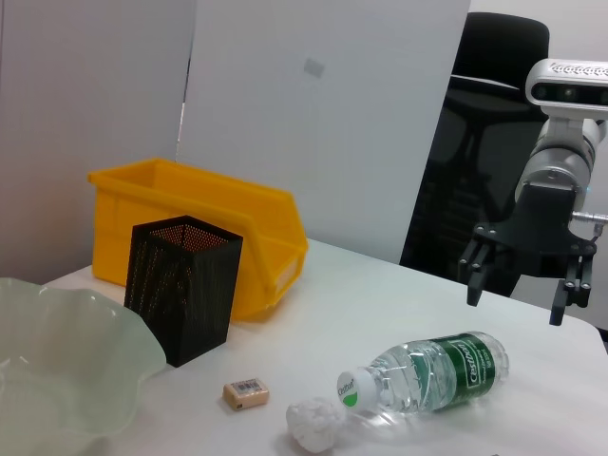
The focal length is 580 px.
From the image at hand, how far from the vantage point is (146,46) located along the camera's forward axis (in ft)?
2.564

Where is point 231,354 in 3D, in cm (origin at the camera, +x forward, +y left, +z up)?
(54.3, 6.2, -11.7)

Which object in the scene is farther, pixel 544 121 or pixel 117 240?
pixel 544 121

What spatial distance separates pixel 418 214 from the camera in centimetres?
182.3

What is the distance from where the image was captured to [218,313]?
0.533 metres

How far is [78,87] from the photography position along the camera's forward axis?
0.663 m

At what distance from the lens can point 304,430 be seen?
1.401ft

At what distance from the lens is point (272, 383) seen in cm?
51.1

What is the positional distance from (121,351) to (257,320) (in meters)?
0.194

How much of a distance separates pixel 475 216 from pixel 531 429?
127.6cm

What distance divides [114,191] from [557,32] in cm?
213.5

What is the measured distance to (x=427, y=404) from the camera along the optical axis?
1.594ft

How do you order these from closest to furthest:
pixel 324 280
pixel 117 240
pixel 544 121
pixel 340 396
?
1. pixel 340 396
2. pixel 117 240
3. pixel 324 280
4. pixel 544 121

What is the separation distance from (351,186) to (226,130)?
222 mm

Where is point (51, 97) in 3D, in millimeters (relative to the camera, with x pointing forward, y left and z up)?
(626, 263, 143)

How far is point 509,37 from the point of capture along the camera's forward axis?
1.663 metres

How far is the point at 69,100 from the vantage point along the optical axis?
65.6cm

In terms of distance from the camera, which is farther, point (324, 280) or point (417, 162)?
point (417, 162)

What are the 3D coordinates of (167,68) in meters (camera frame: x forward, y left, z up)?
(0.855, 0.190, 0.237)

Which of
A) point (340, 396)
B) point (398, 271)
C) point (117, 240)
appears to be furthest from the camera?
point (398, 271)

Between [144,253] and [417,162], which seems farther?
[417,162]

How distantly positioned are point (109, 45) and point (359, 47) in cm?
36.1

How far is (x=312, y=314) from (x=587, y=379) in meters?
0.308
